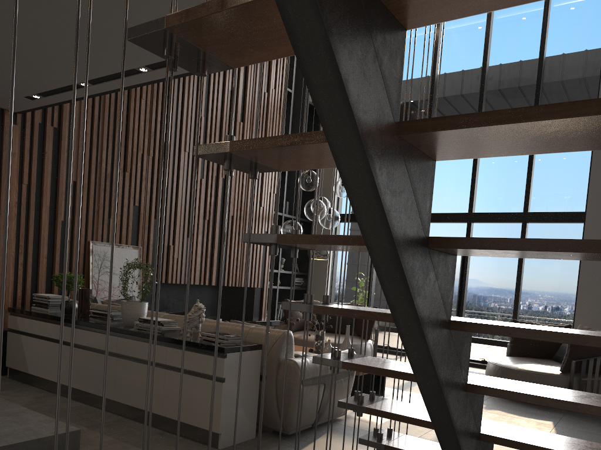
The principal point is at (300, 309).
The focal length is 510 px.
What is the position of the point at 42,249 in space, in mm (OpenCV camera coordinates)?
(-2760, -634, 5497)

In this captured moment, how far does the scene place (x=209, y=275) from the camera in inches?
301

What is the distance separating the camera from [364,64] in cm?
96

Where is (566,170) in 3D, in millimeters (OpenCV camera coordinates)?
(4035, -2091, 7787)

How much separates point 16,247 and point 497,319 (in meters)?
6.90

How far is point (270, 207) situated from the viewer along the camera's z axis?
28.4 feet

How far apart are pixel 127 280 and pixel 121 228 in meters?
2.25

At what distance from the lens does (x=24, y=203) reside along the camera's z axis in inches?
209

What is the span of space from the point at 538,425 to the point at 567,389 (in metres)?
3.43

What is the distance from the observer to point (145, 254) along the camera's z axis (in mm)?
6635

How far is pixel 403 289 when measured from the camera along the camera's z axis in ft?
4.14

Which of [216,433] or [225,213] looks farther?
[216,433]

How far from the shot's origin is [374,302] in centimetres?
959

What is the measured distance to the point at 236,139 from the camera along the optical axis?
7797mm

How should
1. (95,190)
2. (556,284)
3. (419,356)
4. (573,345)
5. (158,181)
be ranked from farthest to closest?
(556,284) → (158,181) → (95,190) → (573,345) → (419,356)

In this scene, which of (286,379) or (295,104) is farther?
(295,104)

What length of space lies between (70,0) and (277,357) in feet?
8.22

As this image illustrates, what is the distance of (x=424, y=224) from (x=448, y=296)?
29 cm

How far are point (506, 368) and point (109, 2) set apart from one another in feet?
17.3

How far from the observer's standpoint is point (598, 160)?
288 inches

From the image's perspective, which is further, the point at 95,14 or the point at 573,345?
the point at 573,345

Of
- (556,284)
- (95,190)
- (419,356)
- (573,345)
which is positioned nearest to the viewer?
(419,356)

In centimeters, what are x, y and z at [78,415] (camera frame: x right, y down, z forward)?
(-174, 84, 402)
